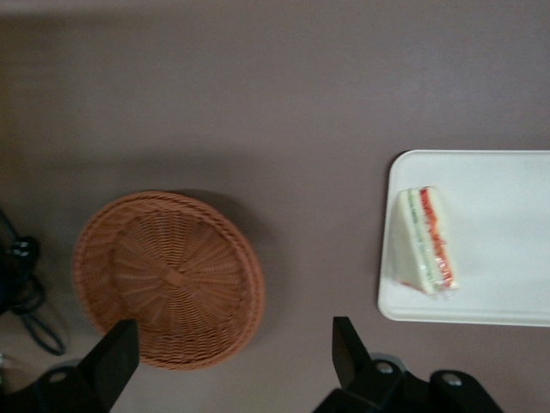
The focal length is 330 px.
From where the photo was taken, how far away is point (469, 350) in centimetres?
54.0

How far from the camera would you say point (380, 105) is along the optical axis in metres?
0.45

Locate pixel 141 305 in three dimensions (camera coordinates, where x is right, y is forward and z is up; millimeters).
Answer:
(-226, 552, -156)

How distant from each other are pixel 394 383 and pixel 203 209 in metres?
0.38

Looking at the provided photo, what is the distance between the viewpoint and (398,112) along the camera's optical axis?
1.469 ft

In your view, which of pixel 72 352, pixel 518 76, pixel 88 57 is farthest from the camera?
pixel 72 352

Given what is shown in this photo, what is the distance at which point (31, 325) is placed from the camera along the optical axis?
59.4 centimetres

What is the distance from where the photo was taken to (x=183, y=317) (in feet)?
1.80

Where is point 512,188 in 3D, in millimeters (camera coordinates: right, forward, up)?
(327, 460, 32)

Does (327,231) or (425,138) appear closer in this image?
(425,138)

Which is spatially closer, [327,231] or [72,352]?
[327,231]

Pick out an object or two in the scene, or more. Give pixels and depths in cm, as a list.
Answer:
- tray [498, 300]: 50.7 cm

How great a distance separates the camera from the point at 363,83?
44.1cm

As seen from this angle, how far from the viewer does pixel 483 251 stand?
0.49 metres

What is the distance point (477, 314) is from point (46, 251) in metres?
0.71

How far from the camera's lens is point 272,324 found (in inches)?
21.96

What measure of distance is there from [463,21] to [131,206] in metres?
0.49

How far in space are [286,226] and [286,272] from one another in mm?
76
